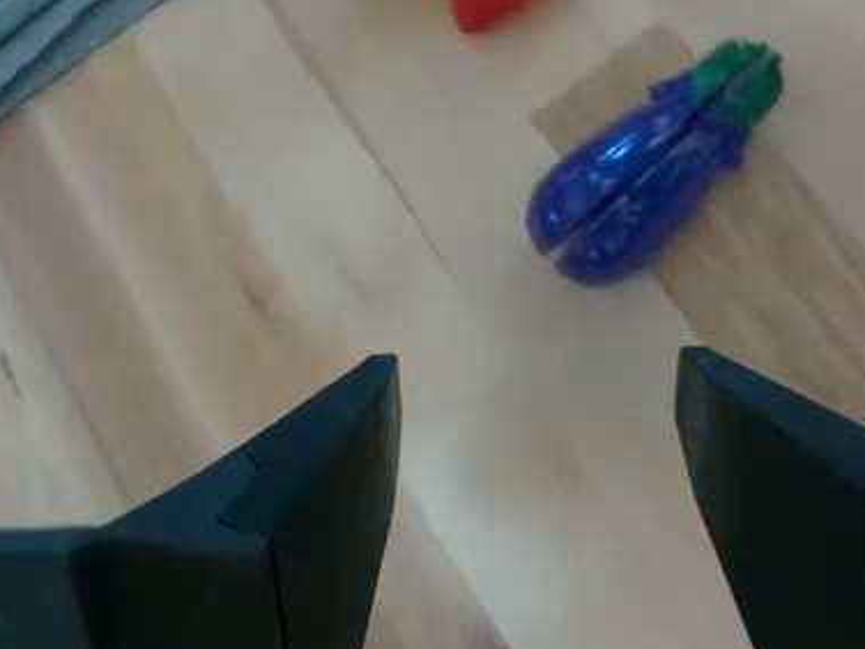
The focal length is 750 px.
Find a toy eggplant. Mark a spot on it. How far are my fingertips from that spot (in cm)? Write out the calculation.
Where the fingertips would meet: pixel (534, 384), depth ~ 11.0 cm
Toy eggplant: pixel (619, 196), depth ~ 17.5 cm
Forward = object depth - fingertip depth = 17.5 - 11.0 = 6.5 cm
Right of the fingertips ~ 2.6 cm
Down from the fingertips ~ -3.2 cm
Distance = sqrt(forward**2 + right**2 + down**2) = sqrt(6.5**2 + 2.6**2 + (-3.2)**2) = 7.7 cm
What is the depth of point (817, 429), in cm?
7.7
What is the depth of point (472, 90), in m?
0.219
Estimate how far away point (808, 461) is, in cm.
7.0
